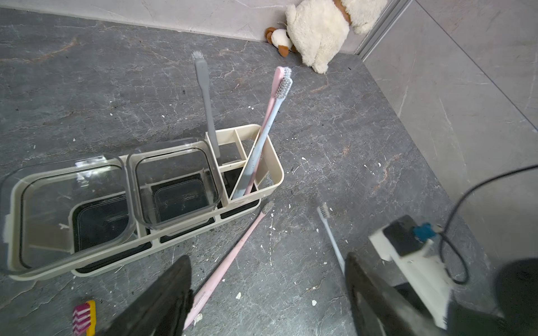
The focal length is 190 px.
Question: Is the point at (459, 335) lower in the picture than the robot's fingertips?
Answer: yes

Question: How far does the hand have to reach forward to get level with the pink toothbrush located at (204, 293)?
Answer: 7.8 cm

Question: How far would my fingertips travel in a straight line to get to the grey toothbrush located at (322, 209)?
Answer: 27.5 cm

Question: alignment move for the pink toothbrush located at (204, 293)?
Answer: left: 8.0 cm, down: 15.6 cm

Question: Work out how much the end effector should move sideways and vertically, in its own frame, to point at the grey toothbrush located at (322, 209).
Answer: right: 10.0 cm, down: 14.5 cm

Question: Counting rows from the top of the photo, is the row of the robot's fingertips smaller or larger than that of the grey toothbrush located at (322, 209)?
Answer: larger

